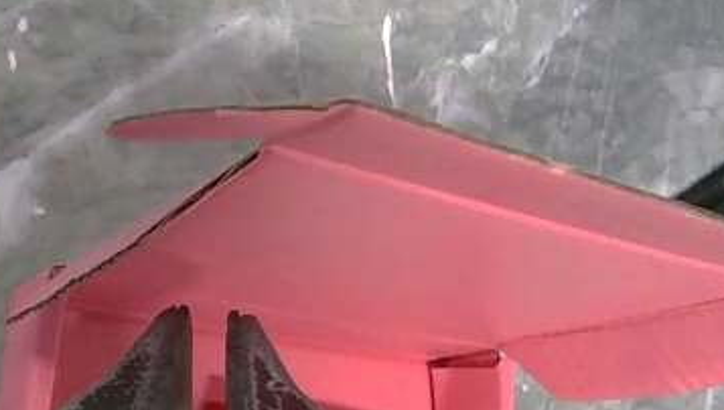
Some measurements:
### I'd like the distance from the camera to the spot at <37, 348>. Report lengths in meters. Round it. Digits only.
0.17

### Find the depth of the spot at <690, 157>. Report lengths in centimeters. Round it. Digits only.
34

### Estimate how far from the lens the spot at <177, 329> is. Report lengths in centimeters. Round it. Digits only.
13

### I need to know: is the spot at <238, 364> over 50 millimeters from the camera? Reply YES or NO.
YES

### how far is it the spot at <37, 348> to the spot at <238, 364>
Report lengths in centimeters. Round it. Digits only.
8

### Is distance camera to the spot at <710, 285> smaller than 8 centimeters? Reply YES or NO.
NO

